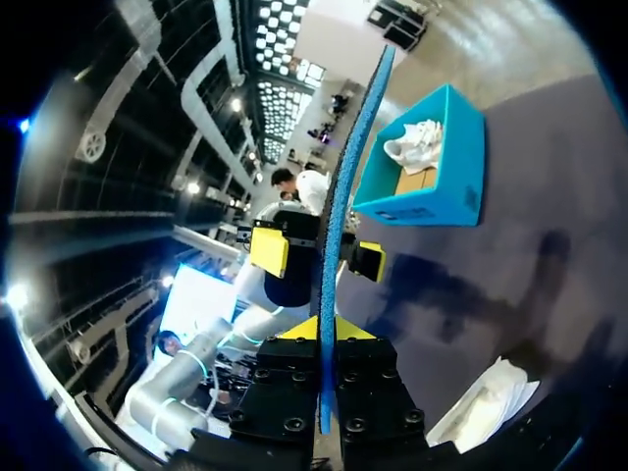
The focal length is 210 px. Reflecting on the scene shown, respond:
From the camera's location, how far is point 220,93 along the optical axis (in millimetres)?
4623

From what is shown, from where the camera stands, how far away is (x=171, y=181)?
182.86 inches

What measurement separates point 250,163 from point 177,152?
10.335ft

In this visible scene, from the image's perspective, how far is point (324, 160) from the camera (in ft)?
21.093

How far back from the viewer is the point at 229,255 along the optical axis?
5640 mm

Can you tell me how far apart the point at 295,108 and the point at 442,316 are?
784.5 cm

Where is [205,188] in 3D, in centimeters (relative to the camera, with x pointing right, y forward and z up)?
(-437.5, 630.4, 187.5)

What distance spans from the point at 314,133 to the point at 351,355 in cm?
757.9

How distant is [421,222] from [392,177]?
26.6cm

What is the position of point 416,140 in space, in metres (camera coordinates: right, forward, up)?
(0.228, 0.452, 0.258)

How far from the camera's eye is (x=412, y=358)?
0.365 m

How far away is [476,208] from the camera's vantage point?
327mm

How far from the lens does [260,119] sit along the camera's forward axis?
6615 millimetres

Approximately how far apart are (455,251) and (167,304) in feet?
6.796

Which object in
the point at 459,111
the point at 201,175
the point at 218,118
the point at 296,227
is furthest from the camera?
the point at 201,175

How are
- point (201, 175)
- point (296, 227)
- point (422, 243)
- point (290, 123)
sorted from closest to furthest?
point (296, 227)
point (422, 243)
point (201, 175)
point (290, 123)

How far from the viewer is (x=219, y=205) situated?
685.3cm

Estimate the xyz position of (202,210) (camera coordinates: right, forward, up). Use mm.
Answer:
(-4472, 6362, 1100)

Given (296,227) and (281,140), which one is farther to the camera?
(281,140)

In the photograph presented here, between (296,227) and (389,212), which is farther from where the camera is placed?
(389,212)

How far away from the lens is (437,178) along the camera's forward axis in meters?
0.295

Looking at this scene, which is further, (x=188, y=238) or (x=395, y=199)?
(x=188, y=238)

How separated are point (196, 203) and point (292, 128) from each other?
14.507 ft
